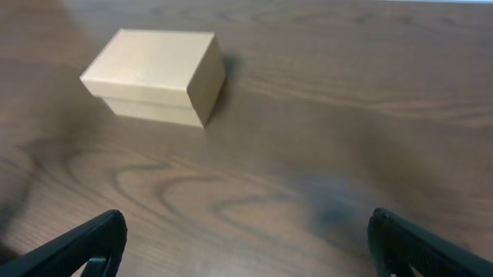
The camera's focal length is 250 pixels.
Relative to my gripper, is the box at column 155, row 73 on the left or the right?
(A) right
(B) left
B

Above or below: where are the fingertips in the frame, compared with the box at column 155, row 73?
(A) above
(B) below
B

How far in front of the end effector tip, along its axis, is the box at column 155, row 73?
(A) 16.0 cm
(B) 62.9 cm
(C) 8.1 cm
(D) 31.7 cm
D

